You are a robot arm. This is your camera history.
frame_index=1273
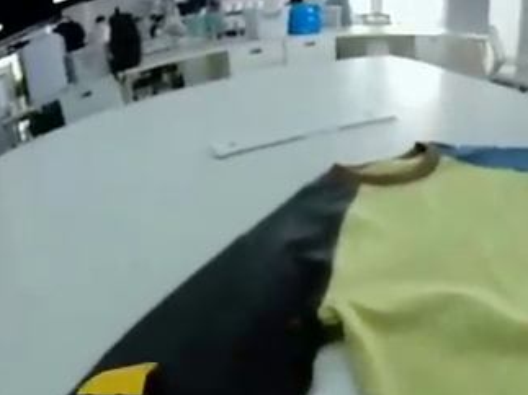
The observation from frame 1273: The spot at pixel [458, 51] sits 269.7 cm from the camera.
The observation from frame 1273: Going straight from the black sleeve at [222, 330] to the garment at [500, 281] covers 19.7 cm.
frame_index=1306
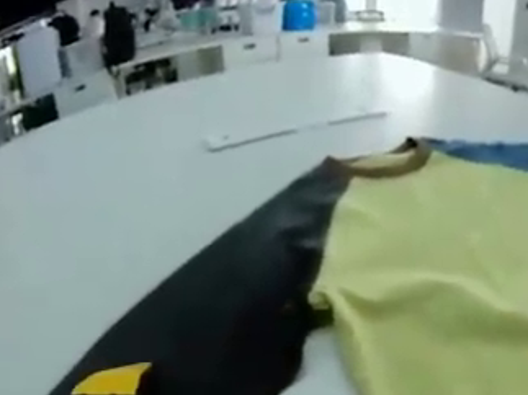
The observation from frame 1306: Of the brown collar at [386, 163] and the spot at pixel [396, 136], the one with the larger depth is the spot at pixel [396, 136].
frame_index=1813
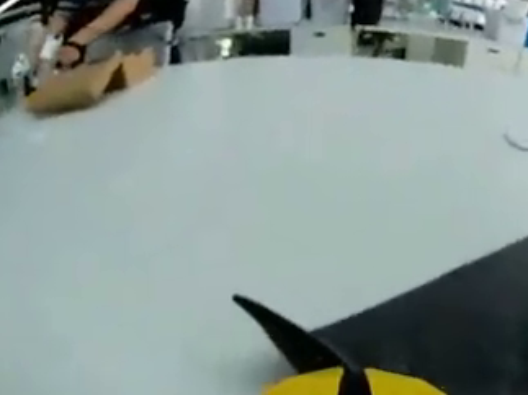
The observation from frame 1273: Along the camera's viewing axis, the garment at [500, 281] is 19.9 cm out.
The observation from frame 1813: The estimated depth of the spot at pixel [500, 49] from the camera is 178.0 cm.
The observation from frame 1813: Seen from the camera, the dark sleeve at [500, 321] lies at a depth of 17.5 cm.
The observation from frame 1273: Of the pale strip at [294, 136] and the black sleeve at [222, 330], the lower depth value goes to the black sleeve.
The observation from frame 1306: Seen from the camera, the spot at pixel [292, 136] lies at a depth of 48.3 cm.
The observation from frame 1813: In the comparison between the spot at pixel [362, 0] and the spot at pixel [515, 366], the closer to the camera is the spot at pixel [515, 366].
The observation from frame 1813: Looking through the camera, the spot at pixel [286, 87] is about 68.2 cm away.
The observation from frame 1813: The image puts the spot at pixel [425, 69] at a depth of 81.4 cm.
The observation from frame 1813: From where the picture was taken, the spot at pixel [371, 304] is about 21.6 cm away.
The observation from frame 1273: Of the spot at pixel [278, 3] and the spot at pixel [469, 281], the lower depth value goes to the spot at pixel [469, 281].
